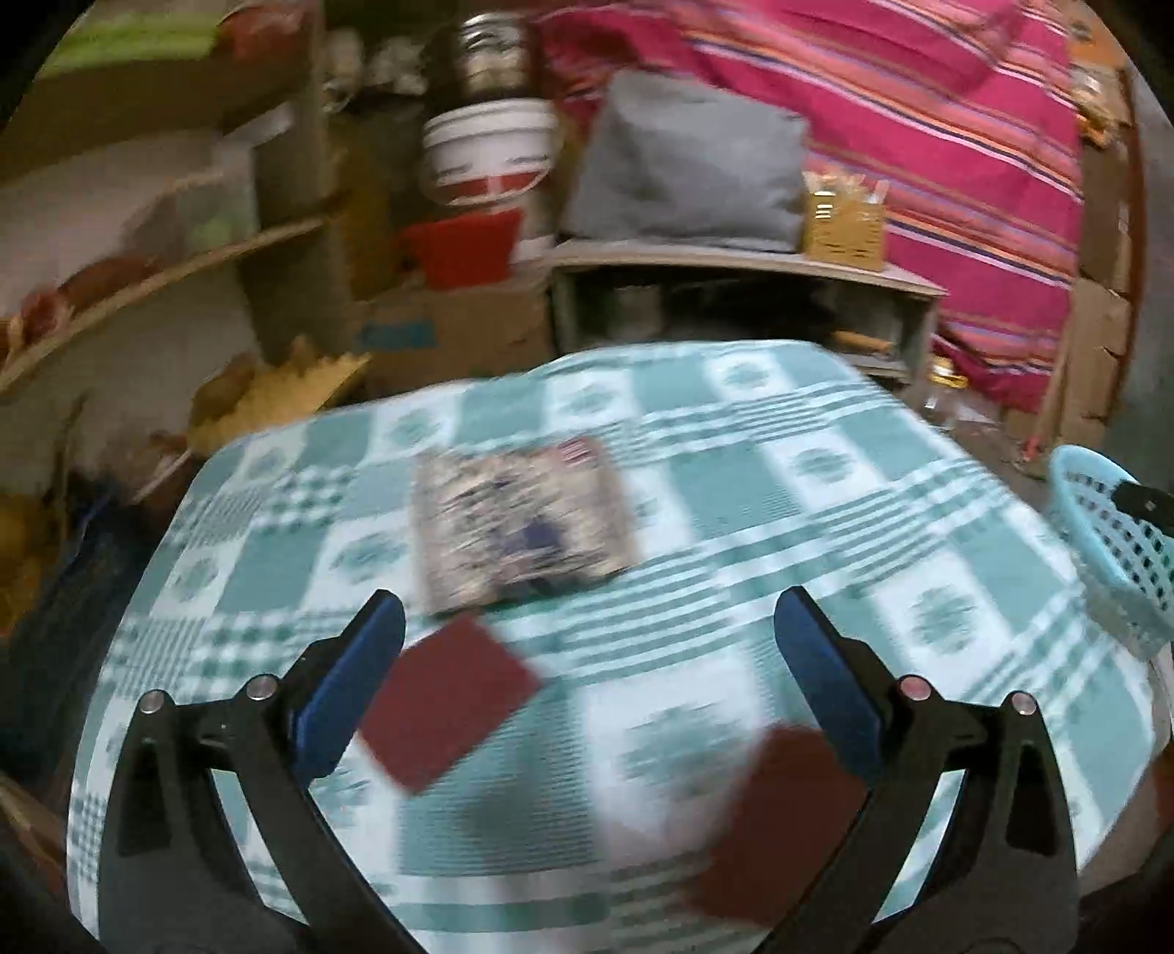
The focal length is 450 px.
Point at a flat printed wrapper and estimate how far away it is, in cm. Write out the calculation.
Pixel: (522, 529)
Endpoints: (410, 538), (624, 493)
Size in the image = √((624 − 410)² + (538 − 493)²) = 219 px
Real size ≈ 12.1 cm
Distance from the camera = focal length × real size ÷ size in the image = 450 × 12.1 ÷ 219 = 24.9 cm
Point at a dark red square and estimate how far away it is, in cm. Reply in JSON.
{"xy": [448, 709], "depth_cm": 16.7}
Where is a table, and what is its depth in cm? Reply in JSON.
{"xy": [918, 514], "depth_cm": 24.7}
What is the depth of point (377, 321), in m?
0.707
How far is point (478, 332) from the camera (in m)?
0.692
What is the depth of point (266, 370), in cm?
71.6
